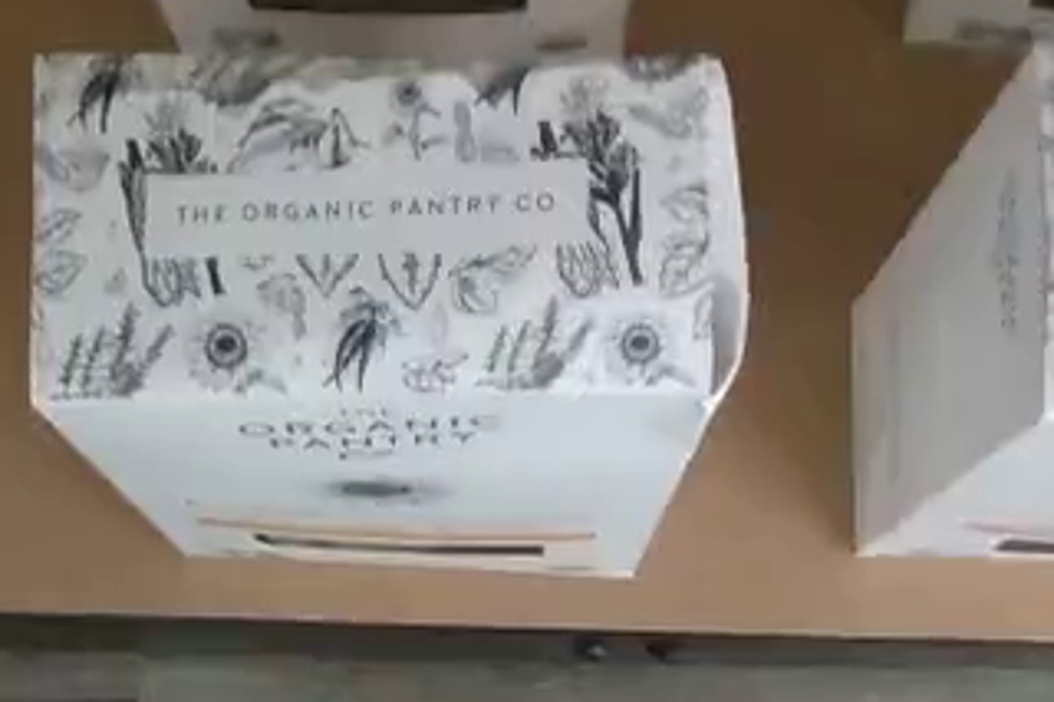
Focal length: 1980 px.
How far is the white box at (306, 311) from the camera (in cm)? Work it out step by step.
Actual size ≈ 12.2 cm
Edge pixels: (35, 307), (743, 318)
Apparent size = √((743 - 35)² + (318 - 307)²) = 708 px
Distance = focal length × actual size / apparent size = 1980 × 12.2 / 708 = 34.1 cm
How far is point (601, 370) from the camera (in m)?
0.337
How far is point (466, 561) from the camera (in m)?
0.502
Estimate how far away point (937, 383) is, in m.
0.412
